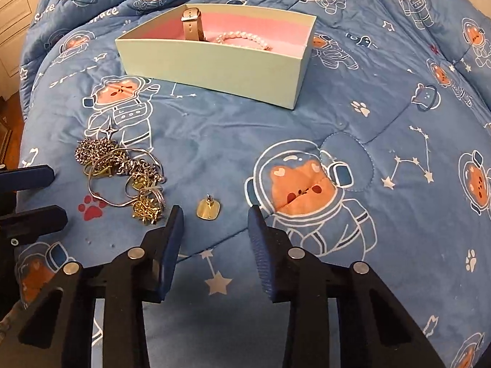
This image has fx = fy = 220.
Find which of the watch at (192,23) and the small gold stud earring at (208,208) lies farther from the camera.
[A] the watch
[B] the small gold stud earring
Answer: [A]
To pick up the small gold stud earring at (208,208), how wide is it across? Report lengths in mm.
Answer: 14 mm
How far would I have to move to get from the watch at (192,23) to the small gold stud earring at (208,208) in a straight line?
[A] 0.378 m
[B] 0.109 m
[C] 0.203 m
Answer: [C]
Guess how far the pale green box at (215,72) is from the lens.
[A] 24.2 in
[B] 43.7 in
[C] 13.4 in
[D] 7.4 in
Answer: [D]
